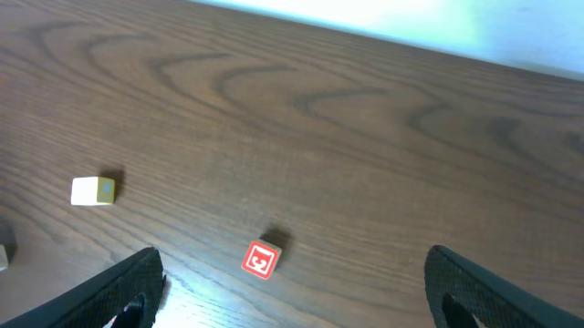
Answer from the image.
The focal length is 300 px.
Query: If the red block seen at (260,260) tows the white block seen at (93,189) behind it, which way is the pair heading in the image, left or right?
Result: right
Query: If a push sent the red block seen at (260,260) sliding away from the white block seen at (93,189), which direction would it head from the camera's viewpoint, left or right?
Result: right
